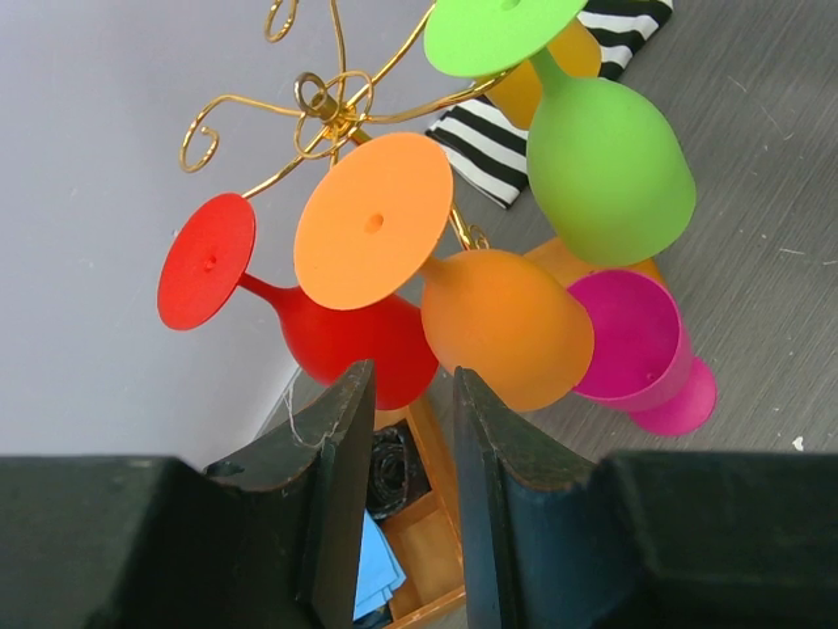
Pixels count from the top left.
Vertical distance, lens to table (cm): 46.1
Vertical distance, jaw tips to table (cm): 34.6
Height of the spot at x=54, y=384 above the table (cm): 25.8
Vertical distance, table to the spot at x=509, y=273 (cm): 25.6
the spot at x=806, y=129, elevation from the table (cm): 0.0
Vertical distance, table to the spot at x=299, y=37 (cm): 22.7
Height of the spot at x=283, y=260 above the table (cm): 9.8
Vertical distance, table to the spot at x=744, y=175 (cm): 0.0
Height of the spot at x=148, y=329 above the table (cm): 20.1
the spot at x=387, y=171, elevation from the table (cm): 33.9
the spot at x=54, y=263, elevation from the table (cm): 31.6
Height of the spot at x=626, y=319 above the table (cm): 12.9
